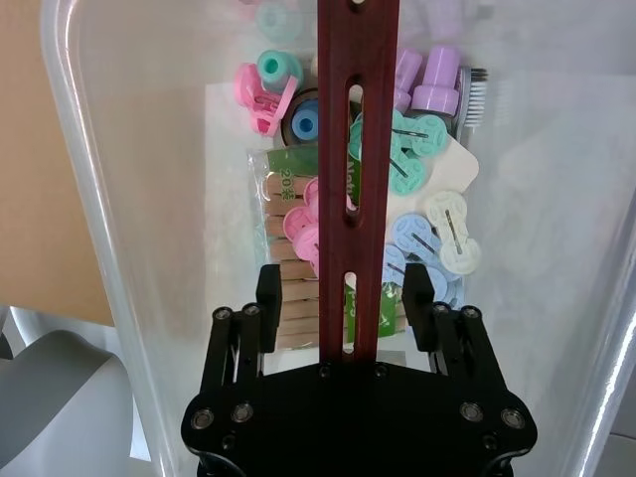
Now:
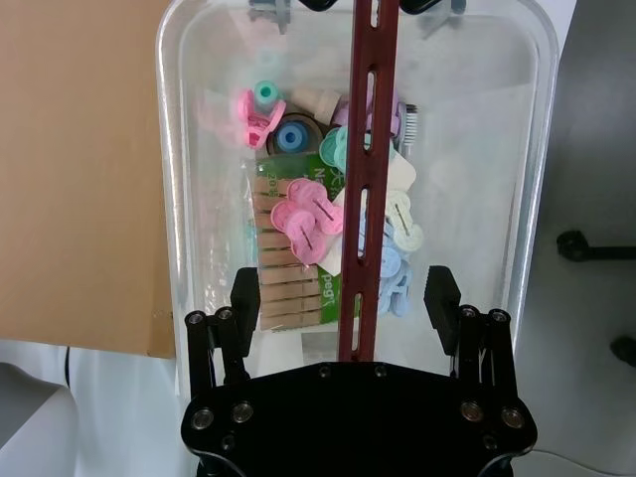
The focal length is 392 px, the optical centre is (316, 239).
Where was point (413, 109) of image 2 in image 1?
[482, 76]
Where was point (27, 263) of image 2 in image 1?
[61, 249]
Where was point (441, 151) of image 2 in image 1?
[519, 136]
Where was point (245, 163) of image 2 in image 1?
[253, 157]
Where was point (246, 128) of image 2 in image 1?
[252, 114]
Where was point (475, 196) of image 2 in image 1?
[565, 198]
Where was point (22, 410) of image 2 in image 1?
[75, 381]
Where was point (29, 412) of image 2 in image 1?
[81, 383]
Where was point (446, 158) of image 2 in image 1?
[526, 145]
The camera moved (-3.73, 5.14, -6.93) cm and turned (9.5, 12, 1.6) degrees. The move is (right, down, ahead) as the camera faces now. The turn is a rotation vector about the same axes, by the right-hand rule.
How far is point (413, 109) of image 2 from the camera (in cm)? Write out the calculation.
In image 1: (482, 76)
Lens distortion: small
Without the rotation = (482, 76) rotated by (-9.5, -12, -1.6) degrees = (383, 152)
Shift in y = 152 − 109 = 43 px
Pixels from centre = 152 − 239 = -87 px
Depth = (focal length × move down − pixels from centre × move ahead) / shift = (392 × 5.14 − (-87) × (-6.93)) / 43 = (2014.88 − 602.91) / 43 = 1411.97 / 43 = 32.8 cm
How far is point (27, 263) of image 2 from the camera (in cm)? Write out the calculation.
In image 1: (61, 249)
Lens distortion: small
Without the rotation = (61, 249) rotated by (-9.5, -12, -1.6) degrees = (-83, 333)
Shift in x = -83 − 27 = -110 px
Pixels from centre = -83 − 316 = -399 px
Depth = (focal length × move right − pixels from centre × move ahead) / shift = (392 × (-3.73) − (-399) × (-6.93)) / (-110) = (-1462.16 − 2765.07) / (-110) = -4227.23 / (-110) = 38.4 cm
